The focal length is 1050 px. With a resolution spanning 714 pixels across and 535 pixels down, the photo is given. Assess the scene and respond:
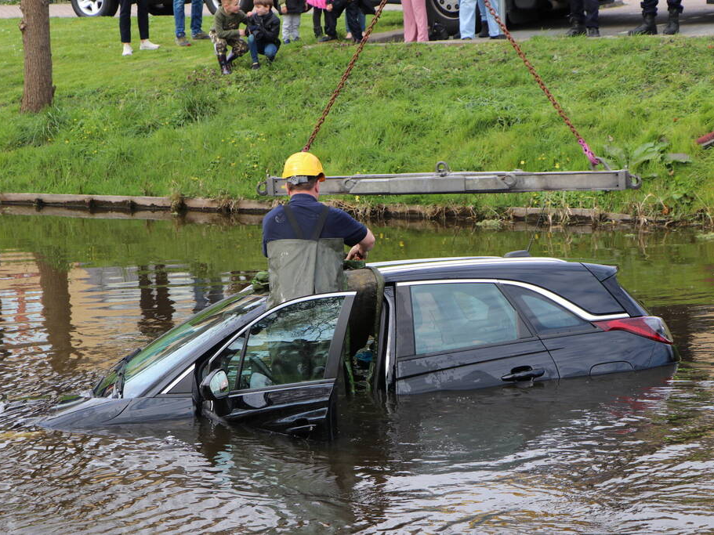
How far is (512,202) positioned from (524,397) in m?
10.6

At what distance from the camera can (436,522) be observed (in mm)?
5558

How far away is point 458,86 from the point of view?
19.9 m

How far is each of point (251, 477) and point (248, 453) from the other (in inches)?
11.5

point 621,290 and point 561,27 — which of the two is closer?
point 621,290

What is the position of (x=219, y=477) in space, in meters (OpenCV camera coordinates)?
(-0.83, 1.26, 6.26)

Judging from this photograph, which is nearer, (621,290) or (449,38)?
(621,290)

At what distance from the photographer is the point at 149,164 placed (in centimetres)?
2087

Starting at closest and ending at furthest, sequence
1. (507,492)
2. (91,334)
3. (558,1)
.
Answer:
(507,492) < (91,334) < (558,1)

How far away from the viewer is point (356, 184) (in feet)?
27.2

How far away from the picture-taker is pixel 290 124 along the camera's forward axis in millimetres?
20269

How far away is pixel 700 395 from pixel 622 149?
10021 mm

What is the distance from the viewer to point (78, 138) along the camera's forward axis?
22.1m

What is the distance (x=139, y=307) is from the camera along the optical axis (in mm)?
11623

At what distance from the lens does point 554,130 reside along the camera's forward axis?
1790 centimetres

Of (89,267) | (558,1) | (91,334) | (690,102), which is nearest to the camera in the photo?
(91,334)

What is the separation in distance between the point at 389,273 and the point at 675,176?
10.6 meters

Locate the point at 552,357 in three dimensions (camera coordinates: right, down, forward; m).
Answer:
(1.26, 0.58, 6.71)

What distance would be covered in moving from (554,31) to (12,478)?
56.5ft

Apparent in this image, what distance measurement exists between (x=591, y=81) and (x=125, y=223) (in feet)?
28.6

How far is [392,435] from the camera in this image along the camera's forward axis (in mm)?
6710

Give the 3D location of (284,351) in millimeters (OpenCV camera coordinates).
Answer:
(-439, 511, 6372)

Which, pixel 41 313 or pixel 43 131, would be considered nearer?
pixel 41 313
